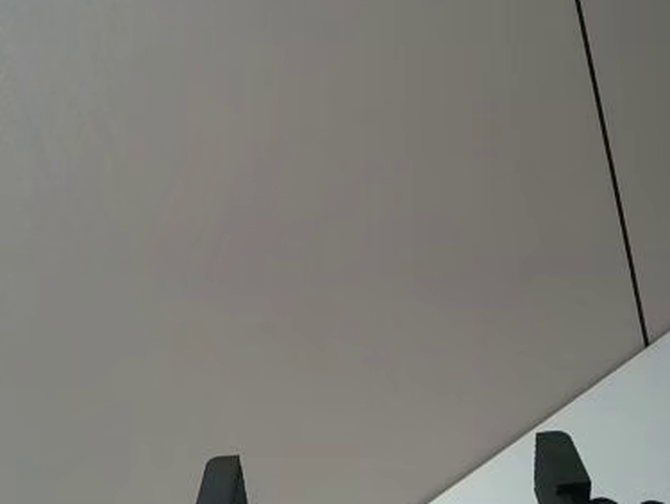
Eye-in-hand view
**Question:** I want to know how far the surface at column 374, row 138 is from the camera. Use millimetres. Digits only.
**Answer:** 381

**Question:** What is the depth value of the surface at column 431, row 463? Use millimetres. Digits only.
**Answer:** 427

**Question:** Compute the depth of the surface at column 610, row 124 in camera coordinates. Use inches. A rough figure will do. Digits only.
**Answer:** 18

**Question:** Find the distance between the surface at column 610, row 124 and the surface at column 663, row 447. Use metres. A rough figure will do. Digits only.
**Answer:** 0.21

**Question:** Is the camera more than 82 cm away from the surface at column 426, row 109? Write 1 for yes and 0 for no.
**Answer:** 0

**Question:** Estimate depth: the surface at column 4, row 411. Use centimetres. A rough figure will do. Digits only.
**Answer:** 31

